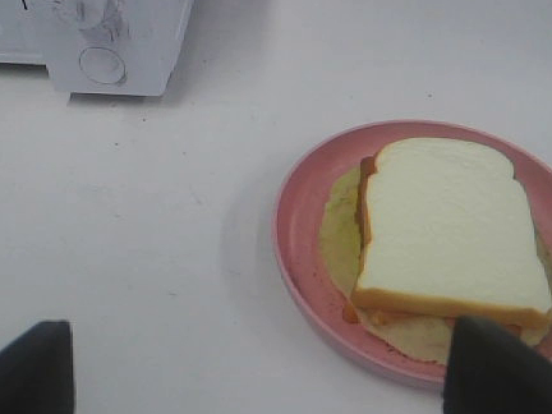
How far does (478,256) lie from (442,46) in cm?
28.1

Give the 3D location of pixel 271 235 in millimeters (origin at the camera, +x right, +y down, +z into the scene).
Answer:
(-3, 19, 422)

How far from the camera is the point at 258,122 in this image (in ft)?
1.742

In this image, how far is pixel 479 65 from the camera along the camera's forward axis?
582 mm

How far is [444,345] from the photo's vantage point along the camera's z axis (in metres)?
0.391

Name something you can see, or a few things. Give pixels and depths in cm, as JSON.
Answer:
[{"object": "sandwich", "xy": [442, 230], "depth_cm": 39.8}, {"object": "pink plate", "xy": [299, 225], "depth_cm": 44.8}]

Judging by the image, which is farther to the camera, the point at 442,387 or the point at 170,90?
the point at 170,90

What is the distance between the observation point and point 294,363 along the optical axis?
1.278ft

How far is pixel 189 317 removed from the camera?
1.343 ft

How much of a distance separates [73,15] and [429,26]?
1.121 feet

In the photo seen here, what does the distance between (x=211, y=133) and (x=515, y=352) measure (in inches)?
17.18

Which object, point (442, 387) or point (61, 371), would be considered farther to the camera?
point (442, 387)

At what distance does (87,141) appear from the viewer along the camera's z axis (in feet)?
1.687

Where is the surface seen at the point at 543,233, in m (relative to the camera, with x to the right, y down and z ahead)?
(0.184, 0.018, 0.447)

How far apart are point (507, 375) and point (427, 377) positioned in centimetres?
27.7

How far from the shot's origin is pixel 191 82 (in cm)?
56.4

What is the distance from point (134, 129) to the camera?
523mm

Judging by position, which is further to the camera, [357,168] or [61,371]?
[357,168]
